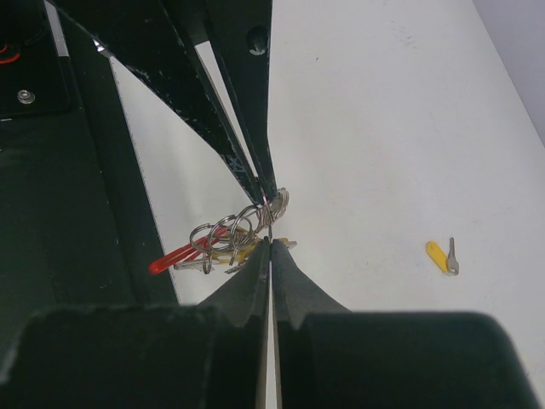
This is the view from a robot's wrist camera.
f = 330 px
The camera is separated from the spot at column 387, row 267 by 16.6 inches.
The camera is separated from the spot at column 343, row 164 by 17.3 inches.
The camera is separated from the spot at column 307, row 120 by 17.2 inches.
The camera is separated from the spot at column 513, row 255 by 20.0 inches.
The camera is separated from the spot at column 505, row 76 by 24.7 inches.
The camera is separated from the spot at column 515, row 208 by 21.2 inches.
